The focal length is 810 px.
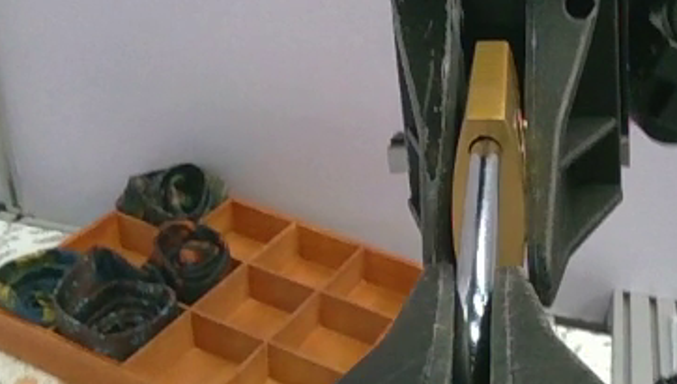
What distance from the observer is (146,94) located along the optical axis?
3.002ft

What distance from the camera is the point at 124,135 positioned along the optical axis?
95.1cm

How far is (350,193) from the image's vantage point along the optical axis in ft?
2.962

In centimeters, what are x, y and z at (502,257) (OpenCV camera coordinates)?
(3.4, 1.4, 16.4)

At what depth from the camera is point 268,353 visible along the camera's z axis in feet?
2.430

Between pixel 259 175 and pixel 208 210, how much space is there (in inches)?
2.76

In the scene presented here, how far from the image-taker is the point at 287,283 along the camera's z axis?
81.5cm

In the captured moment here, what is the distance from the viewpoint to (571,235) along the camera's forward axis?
21.0cm

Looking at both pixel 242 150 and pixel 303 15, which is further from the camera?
pixel 242 150

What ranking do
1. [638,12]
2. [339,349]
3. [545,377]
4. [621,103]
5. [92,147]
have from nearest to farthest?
[545,377]
[621,103]
[638,12]
[339,349]
[92,147]

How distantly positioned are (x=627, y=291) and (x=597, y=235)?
8.0 centimetres

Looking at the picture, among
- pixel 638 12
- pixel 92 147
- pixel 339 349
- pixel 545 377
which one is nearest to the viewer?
pixel 545 377

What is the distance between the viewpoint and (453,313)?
11.3 centimetres

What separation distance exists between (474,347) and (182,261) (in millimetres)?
710

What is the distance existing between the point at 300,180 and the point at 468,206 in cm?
76.7

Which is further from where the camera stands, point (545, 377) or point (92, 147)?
point (92, 147)

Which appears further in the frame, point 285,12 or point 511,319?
point 285,12

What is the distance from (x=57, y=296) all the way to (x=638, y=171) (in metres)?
0.559

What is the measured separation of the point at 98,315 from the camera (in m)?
0.752

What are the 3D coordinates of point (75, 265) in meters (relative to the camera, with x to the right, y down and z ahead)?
(-0.229, 0.065, 0.778)

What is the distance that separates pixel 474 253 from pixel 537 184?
52 mm

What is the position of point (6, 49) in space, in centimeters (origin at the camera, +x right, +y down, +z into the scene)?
(-34.8, -15.4, 93.6)

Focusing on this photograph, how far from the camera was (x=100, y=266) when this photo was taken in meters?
0.777
